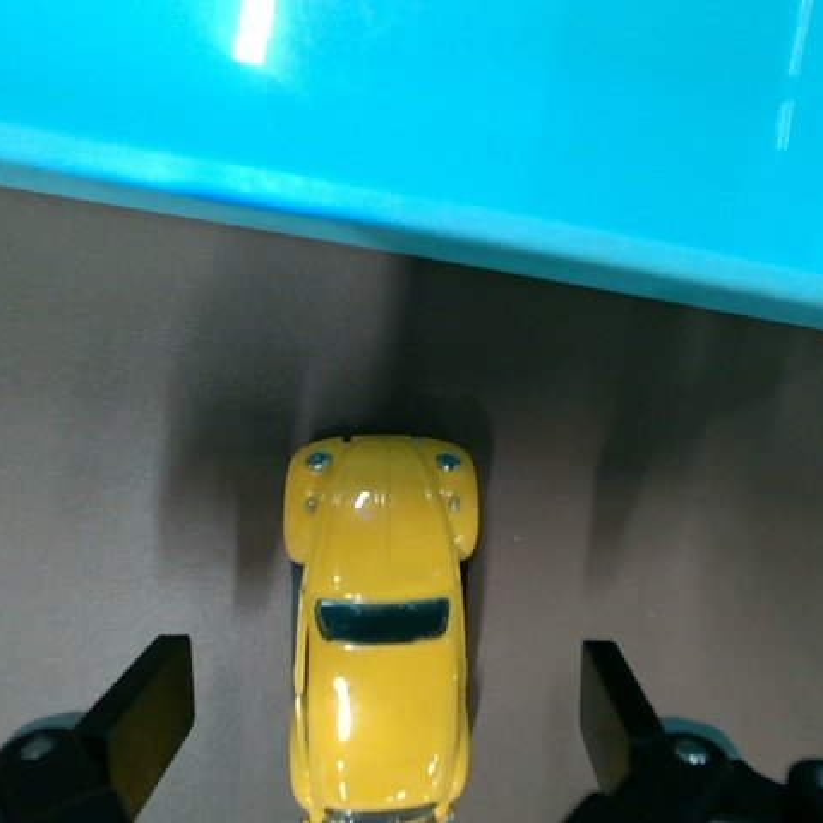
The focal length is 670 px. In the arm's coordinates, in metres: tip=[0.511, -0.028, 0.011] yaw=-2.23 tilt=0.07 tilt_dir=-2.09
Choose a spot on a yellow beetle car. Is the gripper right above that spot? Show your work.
Yellow beetle car: at (381, 506)
Where the gripper would land: (392, 655)
Gap right in the picture ≈ -0.001 m
Gap up in the picture ≈ 0.039 m
Picture right, in the arm's axes = (cos(yaw), sin(yaw)) = (cos(-2.23), sin(-2.23)) = (-0.612, -0.790)
Picture up, in the arm's axes = (-sin(yaw), cos(yaw)) = (0.790, -0.612)
Move = gap right * picture right + gap up * picture up = -0.001 * (-0.612, -0.790) + 0.039 * (0.790, -0.612) = (0.031, -0.023) m
Target = tip + move = (0.511, -0.028) + (0.031, -0.023) = (0.542, -0.051) m
Distance to move = sqrt(0.031^2 + (-0.023)^2) = 0.039 m
Lined up (within 0.02 m)? 0.039 >= 0.02, so no
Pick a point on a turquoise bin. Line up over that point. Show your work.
Turquoise bin: at (762, 158)
Where the gripper would land: (392, 655)
Gap right in the picture ≈ 0.102 m
Gap up in the picture ≈ 0.125 m
Picture right, in the arm's axes = (cos(yaw), sin(yaw)) = (cos(-2.23), sin(-2.23)) = (-0.612, -0.790)
Picture up, in the arm's axes = (-sin(yaw), cos(yaw)) = (0.790, -0.612)
Move = gap right * picture right + gap up * picture up = 0.102 * (-0.612, -0.790) + 0.125 * (0.790, -0.612) = (0.036, -0.157) m
Target = tip + move = (0.511, -0.028) + (0.036, -0.157) = (0.547, -0.185) m
Distance to move = sqrt(0.036^2 + (-0.157)^2) = 0.161 m
Lined up already (within 0.02 m)? 0.161 >= 0.02, so no
